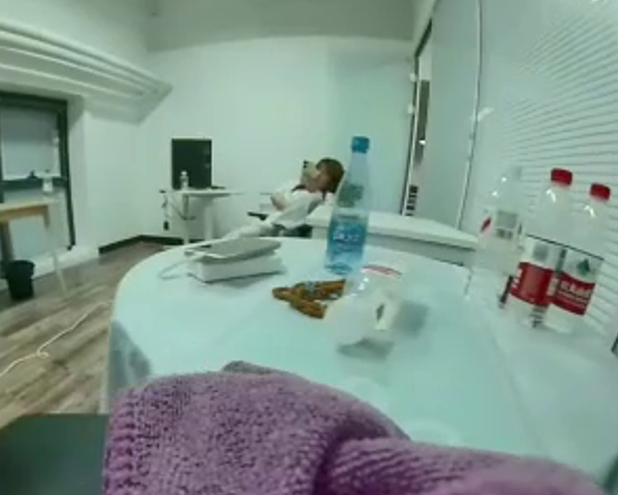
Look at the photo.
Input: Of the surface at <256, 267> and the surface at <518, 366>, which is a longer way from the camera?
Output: The farther one is the surface at <256, 267>.
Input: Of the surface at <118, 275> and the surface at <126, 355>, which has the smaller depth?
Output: Going with the surface at <126, 355>.
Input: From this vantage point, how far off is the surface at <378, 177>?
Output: It's 3.586 meters away.
